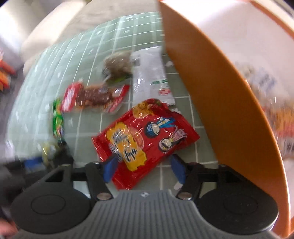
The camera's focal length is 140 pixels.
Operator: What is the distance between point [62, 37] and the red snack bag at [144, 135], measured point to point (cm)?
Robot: About 61.0 centimetres
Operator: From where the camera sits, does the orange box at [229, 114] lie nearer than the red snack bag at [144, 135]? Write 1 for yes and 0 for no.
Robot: 1
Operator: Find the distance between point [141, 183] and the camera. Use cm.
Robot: About 16.9 centimetres
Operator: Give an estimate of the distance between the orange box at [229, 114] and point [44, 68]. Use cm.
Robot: About 52.0 centimetres
